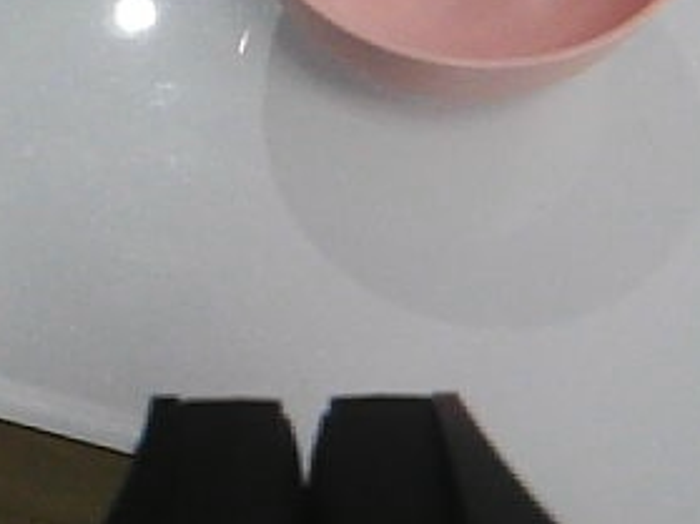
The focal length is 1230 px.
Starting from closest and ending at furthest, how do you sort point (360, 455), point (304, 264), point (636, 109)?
point (360, 455) → point (304, 264) → point (636, 109)

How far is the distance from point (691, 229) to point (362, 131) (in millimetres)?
101

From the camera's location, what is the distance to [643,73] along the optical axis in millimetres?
391

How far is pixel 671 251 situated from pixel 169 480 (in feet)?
0.959

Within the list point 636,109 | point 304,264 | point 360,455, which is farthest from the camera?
point 636,109

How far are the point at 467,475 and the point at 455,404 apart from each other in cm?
1.3

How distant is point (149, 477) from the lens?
0.098m

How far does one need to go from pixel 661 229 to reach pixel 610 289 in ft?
0.084

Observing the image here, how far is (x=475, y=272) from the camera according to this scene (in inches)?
14.23

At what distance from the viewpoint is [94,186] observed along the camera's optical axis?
0.364m

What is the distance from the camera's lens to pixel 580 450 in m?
0.343

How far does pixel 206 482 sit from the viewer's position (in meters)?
0.097

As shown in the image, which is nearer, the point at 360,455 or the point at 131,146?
the point at 360,455

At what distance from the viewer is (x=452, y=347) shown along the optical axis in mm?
352

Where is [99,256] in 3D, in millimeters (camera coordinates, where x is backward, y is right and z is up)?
(-355, -73, 1)

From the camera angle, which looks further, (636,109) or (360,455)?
(636,109)

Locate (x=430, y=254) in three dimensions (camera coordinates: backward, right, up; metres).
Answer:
(-0.363, 0.023, 0.002)

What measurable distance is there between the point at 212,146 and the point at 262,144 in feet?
0.050

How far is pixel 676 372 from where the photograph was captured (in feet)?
1.161

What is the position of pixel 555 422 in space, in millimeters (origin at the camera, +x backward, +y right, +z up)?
(-346, 56, -43)

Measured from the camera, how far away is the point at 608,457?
34.3 centimetres

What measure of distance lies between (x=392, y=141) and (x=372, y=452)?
0.278 meters
